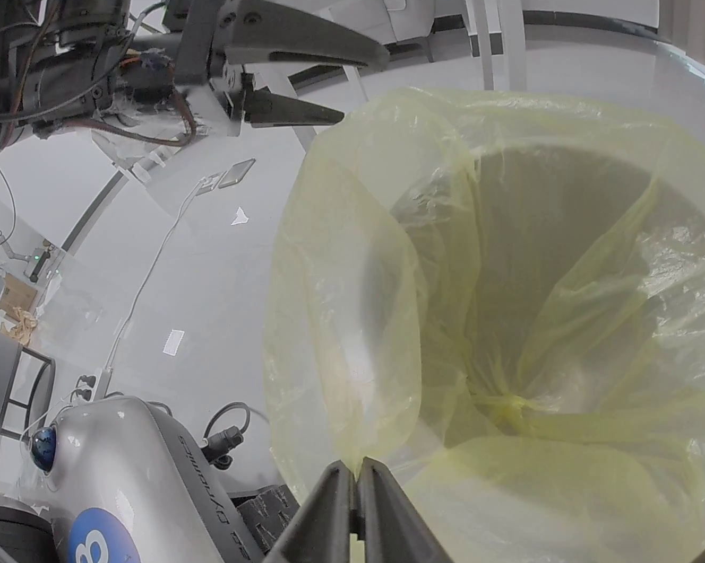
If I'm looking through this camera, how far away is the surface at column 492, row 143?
14.4 cm
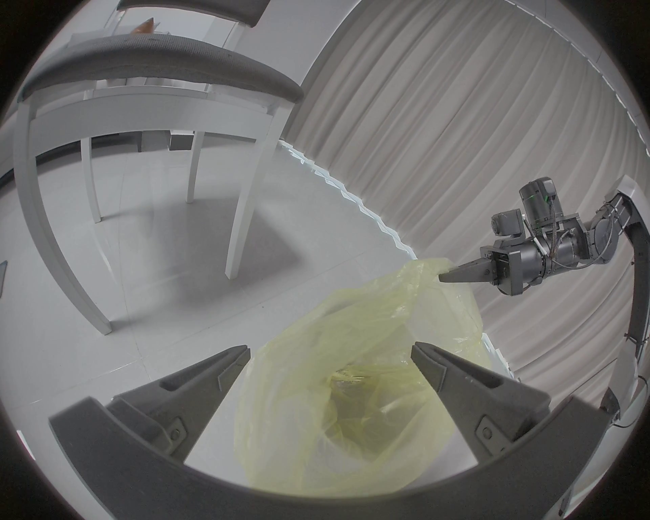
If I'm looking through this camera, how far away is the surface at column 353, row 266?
76.7 cm
